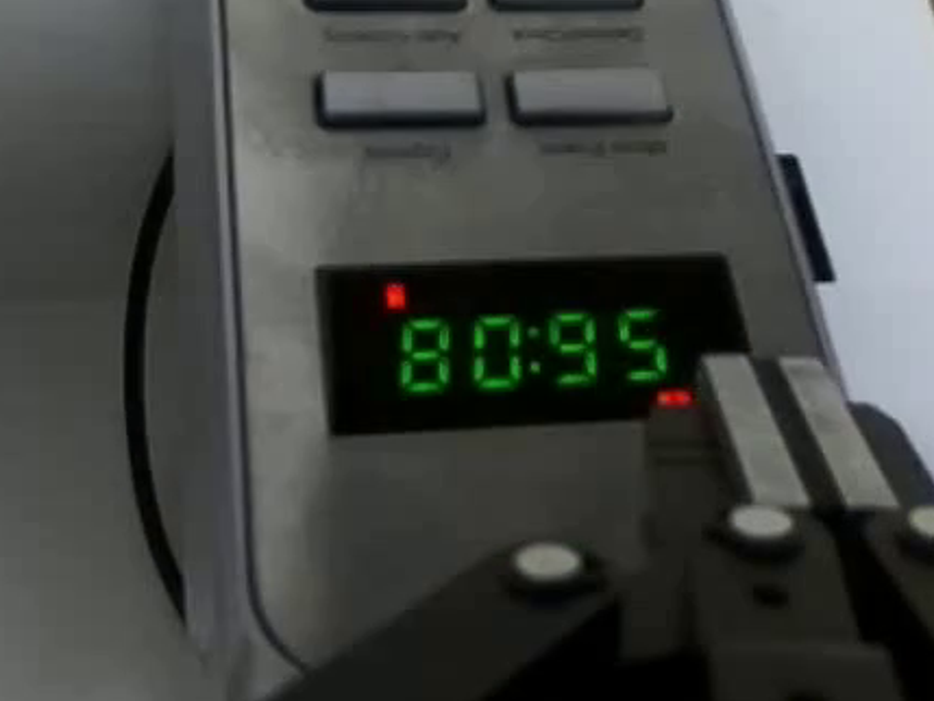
Question: Guess the length of the display.
Answer: approximately 0.054 m

